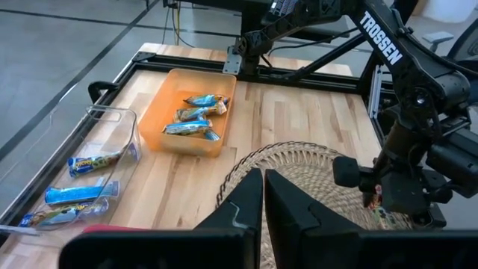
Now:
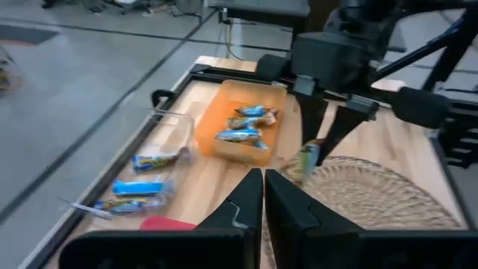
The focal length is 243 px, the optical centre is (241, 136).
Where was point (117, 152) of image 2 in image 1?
[49, 156]
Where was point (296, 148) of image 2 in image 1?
[248, 136]
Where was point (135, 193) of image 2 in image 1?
[72, 201]
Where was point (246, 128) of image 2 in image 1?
[197, 119]
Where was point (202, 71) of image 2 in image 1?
[146, 59]
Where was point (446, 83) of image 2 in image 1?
[383, 66]
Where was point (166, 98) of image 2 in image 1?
[106, 91]
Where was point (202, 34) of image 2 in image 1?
[149, 19]
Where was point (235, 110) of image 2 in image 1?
[184, 101]
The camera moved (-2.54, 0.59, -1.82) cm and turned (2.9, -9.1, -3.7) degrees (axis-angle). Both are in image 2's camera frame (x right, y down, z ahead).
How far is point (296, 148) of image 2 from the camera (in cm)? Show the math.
Same point in image 1: (248, 136)
Lens distortion: small
Without the rotation = (248, 136) rotated by (-2.9, 9.1, 3.7) degrees = (287, 150)
Shift in x = 287 - 296 = -9 px, too small to triangulate
Estimated depth: about 60.8 cm
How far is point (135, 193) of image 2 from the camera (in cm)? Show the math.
Same point in image 1: (72, 201)
Lens distortion: small
Without the rotation = (72, 201) rotated by (-2.9, 9.1, 3.7) degrees = (118, 199)
Shift in x = 118 - 135 = -17 px
Pixels from centre = 118 - 241 = -123 px
Depth = (focal length * move right - pixels from centre * move ahead) / shift = (243 * (-2.54) - (-123) * (-1.82)) / (-17) = (-617.22 - 223.86) / (-17) = -841.08 / (-17) = 49.5 cm
